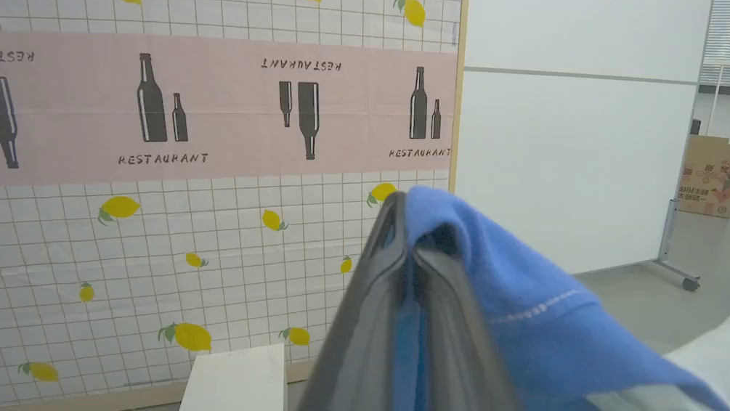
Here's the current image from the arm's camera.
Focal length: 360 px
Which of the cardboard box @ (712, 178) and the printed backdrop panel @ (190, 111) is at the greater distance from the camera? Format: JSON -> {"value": "cardboard box"}
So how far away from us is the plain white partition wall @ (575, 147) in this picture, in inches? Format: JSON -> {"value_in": 48.9}
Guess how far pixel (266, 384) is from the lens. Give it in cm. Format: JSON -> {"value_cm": 89.7}
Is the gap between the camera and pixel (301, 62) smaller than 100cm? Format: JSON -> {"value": true}
